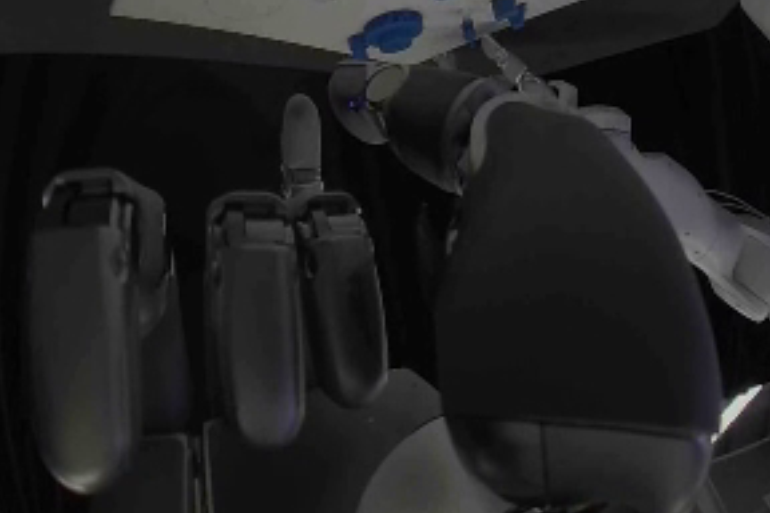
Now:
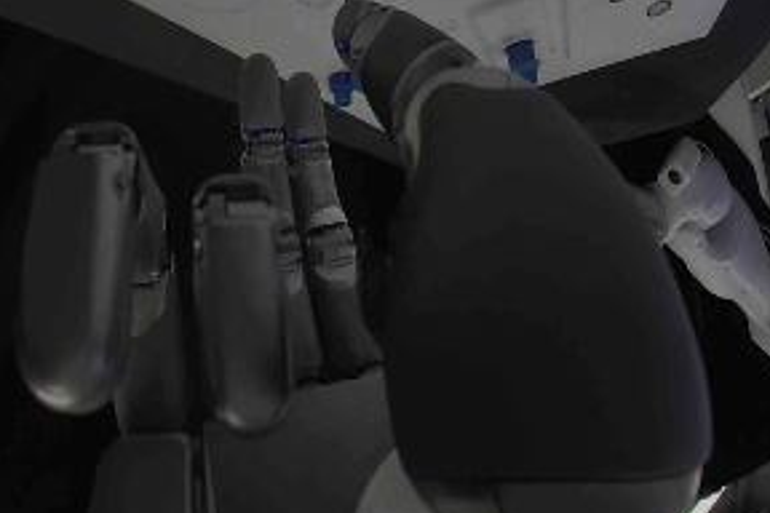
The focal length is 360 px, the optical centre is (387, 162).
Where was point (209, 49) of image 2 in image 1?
[250, 39]
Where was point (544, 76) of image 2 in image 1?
[532, 12]
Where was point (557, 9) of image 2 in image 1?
out of view
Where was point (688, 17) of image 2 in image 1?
out of view
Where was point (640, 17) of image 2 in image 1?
out of view
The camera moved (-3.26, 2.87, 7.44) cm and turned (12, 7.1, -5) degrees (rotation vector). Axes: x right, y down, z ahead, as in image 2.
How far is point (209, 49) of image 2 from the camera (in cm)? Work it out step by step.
Same point in image 1: (250, 39)
Lens distortion: too large to triangulate
Depth by eye: about 25.3 cm
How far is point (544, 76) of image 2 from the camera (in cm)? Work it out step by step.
Same point in image 1: (532, 12)
Lens distortion: too large to triangulate
Depth by eye: about 35.8 cm
